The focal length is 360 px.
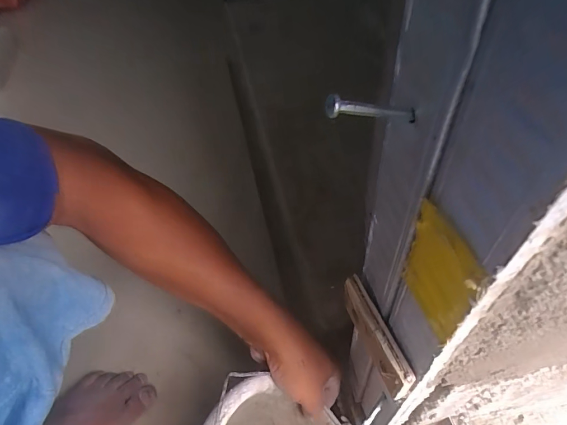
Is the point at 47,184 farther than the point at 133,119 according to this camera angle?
No

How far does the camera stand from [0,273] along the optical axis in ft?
0.720

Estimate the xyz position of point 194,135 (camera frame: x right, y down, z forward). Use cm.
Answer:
(-38.4, -33.0, 157.7)

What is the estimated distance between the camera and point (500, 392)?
263mm

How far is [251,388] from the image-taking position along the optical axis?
1.039ft

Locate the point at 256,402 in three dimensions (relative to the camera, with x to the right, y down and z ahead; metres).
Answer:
(-0.028, 0.190, 0.360)

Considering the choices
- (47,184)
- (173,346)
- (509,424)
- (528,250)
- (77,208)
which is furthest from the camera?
(173,346)

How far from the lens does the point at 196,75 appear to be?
52.14 inches

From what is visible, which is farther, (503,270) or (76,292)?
(76,292)

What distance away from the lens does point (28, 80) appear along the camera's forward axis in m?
1.121

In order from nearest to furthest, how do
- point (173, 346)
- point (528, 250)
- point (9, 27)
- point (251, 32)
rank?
point (528, 250), point (173, 346), point (251, 32), point (9, 27)

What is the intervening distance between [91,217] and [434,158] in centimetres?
25.6

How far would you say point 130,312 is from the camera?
581mm

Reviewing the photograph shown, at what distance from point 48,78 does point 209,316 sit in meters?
1.017

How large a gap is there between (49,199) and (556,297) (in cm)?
27.9

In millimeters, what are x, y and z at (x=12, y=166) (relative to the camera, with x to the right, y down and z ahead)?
(-166, -28, 223)

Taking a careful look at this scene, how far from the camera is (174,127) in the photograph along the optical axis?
1536mm

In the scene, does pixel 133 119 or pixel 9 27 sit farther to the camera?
pixel 133 119

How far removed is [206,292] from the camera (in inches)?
12.55

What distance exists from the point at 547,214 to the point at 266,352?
0.302m

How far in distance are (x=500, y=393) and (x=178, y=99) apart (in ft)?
4.823

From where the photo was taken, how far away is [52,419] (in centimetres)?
44.6

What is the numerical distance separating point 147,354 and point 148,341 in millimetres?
20
